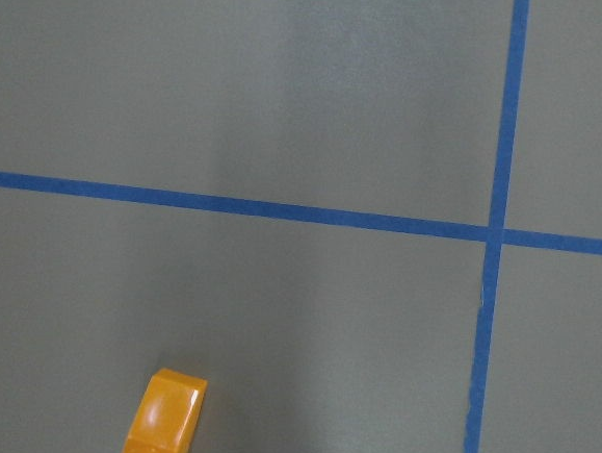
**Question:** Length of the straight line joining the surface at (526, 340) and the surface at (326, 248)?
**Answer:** 0.139 metres

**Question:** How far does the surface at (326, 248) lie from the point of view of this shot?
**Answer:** 0.309 metres

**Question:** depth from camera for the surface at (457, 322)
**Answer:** 0.304 metres

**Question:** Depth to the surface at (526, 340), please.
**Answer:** 0.301 metres

